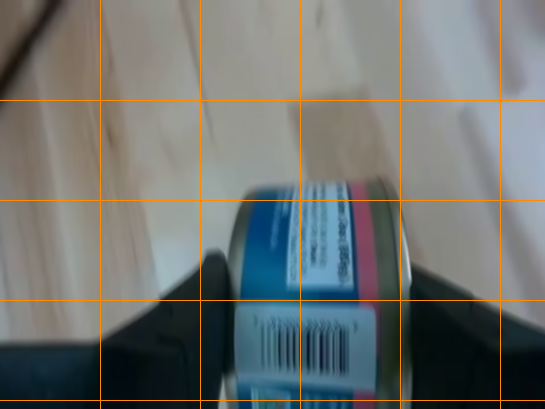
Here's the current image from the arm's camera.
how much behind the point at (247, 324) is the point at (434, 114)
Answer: 11.8 cm
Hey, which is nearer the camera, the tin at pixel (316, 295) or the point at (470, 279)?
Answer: The tin at pixel (316, 295)
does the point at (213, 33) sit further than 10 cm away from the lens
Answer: Yes
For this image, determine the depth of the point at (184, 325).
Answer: 6.4 cm
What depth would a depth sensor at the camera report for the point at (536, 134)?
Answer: 20.2 cm
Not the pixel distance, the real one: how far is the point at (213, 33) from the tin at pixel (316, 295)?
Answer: 17.9 cm
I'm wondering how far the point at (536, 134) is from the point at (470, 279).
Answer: 8.9 cm
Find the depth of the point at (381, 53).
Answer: 20.9 cm
